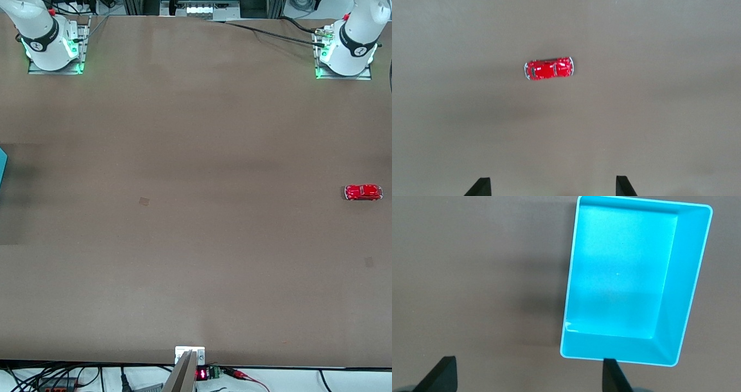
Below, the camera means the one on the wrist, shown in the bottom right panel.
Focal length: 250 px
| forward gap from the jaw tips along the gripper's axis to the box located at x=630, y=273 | 40 cm. |
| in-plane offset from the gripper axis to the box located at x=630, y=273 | Right 20 cm / up 1 cm. |
